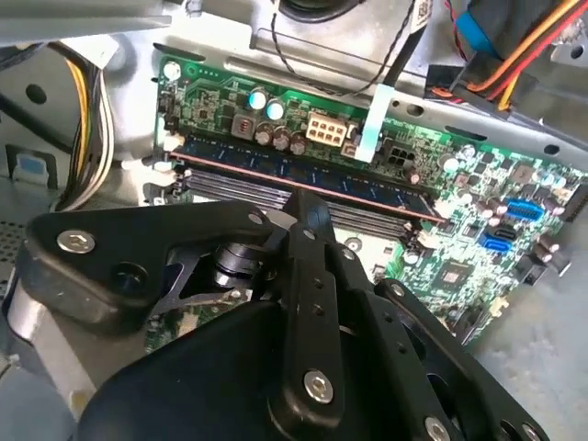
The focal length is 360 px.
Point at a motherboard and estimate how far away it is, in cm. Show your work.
Position in the image: (456, 216)
Edges: (159, 154), (567, 268)
Size in pixels = √((567 - 159)² + (268 - 154)²) = 424 px
Actual size ≈ 24.2 cm
Distance from the camera = focal length × actual size / size in pixels = 360 × 24.2 / 424 = 20.5 cm
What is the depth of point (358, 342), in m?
0.086
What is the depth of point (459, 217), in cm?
21.7
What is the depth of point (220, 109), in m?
0.184
